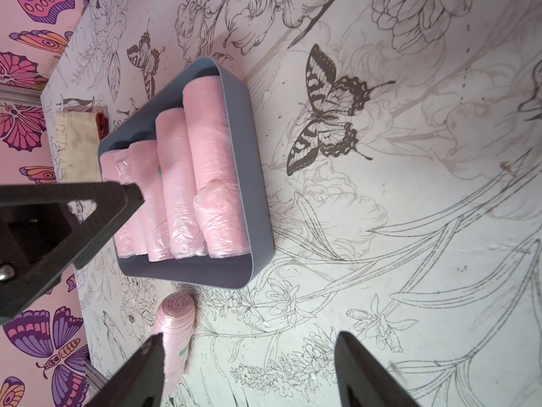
### With the camera's leftward direction counted as positive, is the sideways correction the gripper needs to line up with the roll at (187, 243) positive or negative?
Positive

### Should a centred tool travel away from or towards the right side of the frame to grab the roll?
Away from

